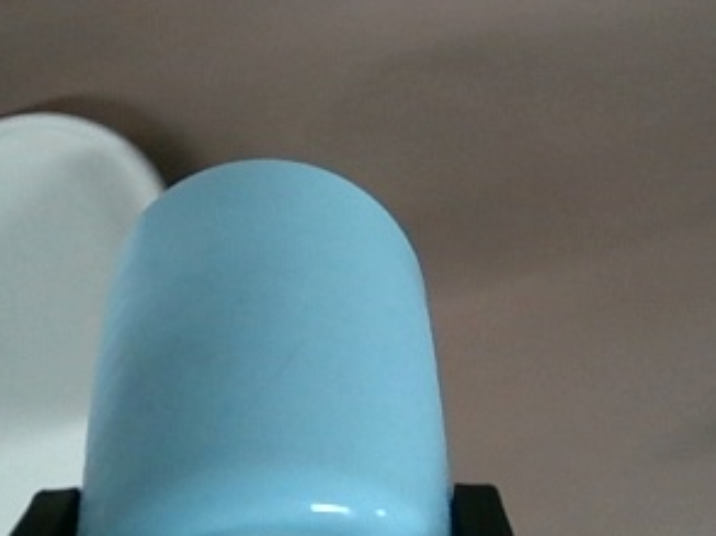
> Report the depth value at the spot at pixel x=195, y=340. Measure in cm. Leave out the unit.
15.1
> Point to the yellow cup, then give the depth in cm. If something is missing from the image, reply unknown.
unknown
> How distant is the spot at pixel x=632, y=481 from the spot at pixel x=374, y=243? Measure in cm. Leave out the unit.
21.1
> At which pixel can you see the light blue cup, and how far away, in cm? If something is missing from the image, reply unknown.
x=260, y=384, 14.2 cm
